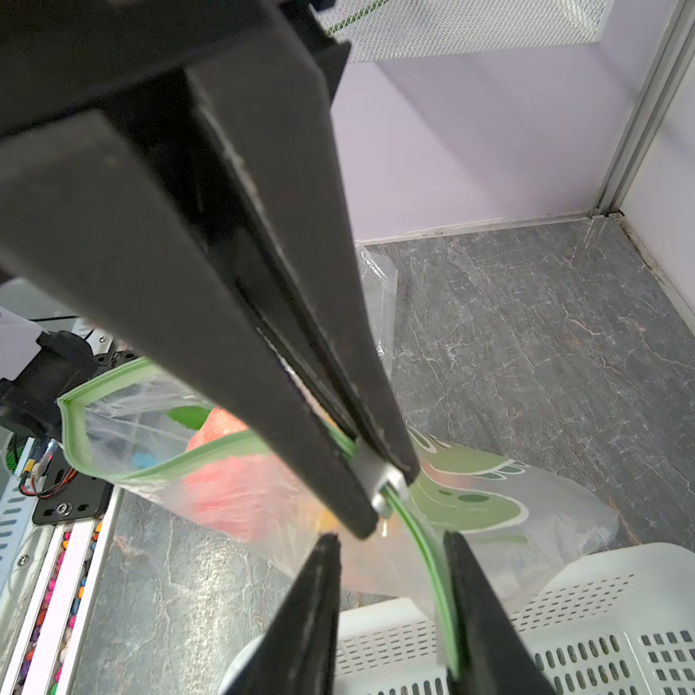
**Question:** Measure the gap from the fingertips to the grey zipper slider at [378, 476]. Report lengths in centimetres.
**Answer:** 2.3 centimetres from the fingertips.

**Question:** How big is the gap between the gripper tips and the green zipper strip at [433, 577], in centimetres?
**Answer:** Approximately 1.7 centimetres.

